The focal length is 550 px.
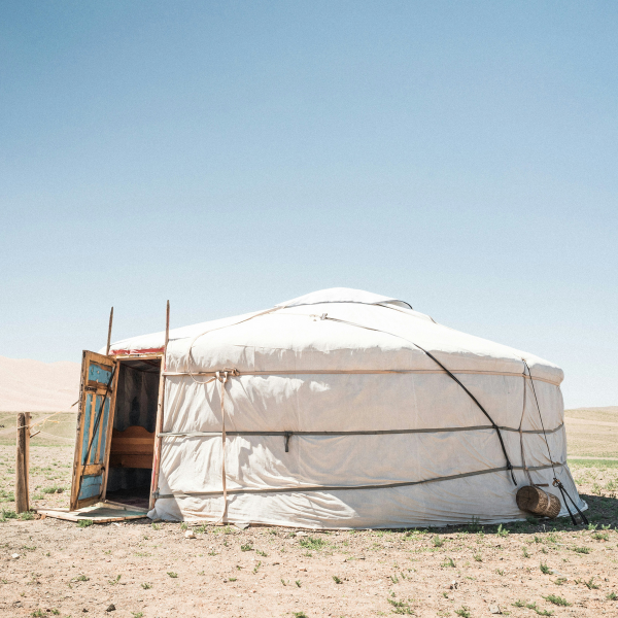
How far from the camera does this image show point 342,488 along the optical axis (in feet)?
17.7

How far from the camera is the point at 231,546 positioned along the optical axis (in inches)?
190

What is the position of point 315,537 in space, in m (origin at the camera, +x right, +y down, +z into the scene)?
(0.06, 2.11, 5.09)

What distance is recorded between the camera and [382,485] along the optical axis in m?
5.41

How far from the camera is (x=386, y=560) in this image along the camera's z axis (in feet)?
14.3

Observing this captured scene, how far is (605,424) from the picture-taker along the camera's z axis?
31.3m

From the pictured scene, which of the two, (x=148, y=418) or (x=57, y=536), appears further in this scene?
(x=148, y=418)

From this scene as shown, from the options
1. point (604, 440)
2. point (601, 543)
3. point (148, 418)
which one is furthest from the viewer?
point (604, 440)

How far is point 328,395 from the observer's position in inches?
217

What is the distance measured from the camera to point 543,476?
251 inches

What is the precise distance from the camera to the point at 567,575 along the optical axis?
4.02m

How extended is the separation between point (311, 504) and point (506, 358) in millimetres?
2614

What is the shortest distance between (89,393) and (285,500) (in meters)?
2.67

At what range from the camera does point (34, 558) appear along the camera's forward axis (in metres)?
4.43

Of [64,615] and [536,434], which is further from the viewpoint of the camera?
[536,434]

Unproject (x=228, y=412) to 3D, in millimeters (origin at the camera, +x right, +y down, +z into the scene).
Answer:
(-843, 1079, 5754)

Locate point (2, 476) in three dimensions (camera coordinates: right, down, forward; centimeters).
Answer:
(-531, 290, 957)

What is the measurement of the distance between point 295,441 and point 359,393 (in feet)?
2.65

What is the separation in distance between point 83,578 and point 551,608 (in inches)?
123

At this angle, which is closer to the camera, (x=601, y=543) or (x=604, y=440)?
(x=601, y=543)

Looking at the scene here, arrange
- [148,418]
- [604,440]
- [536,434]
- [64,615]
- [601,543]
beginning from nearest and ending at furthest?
[64,615]
[601,543]
[536,434]
[148,418]
[604,440]

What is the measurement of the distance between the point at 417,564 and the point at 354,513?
118 cm

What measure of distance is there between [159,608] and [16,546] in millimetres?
2178
